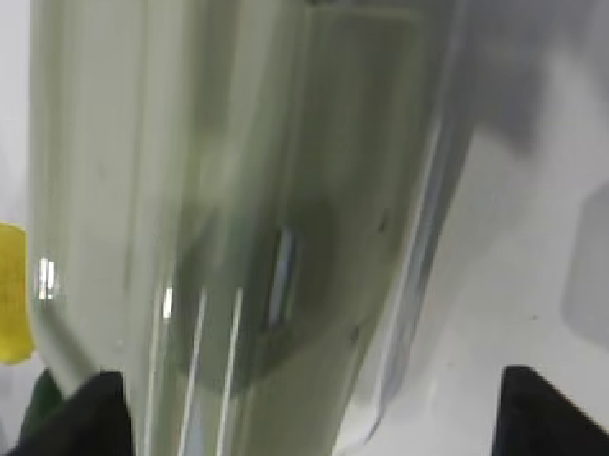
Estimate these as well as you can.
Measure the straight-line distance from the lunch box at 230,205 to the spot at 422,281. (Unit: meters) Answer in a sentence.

Going straight from the lunch box at 230,205 to the spot at 422,281 covers 0.063 meters.

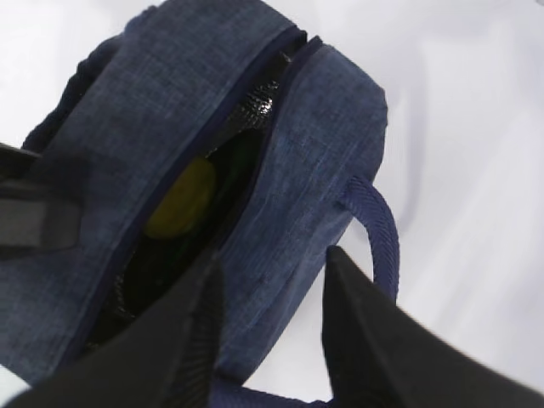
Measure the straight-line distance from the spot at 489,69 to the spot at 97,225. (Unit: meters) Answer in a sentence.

Going straight from the spot at 489,69 to the spot at 97,225 covers 0.351 meters.

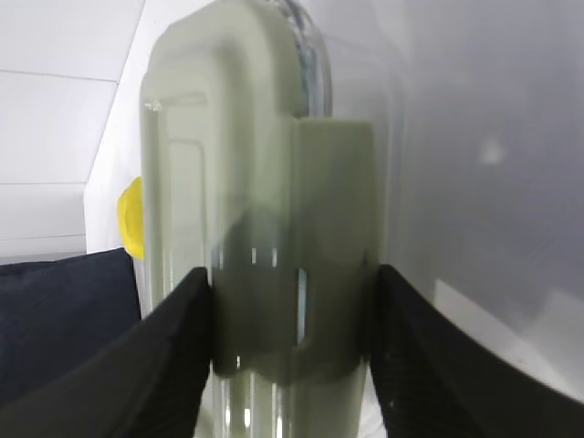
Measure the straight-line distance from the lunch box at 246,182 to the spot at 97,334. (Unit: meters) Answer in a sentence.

Going straight from the lunch box at 246,182 to the spot at 97,334 covers 0.417 meters.

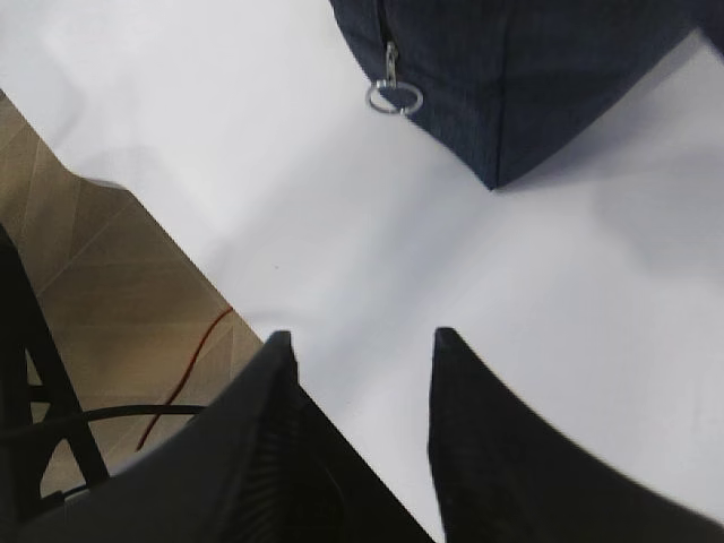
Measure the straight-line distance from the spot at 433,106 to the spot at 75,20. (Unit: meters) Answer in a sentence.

Going straight from the spot at 433,106 to the spot at 75,20 covers 0.349 meters.

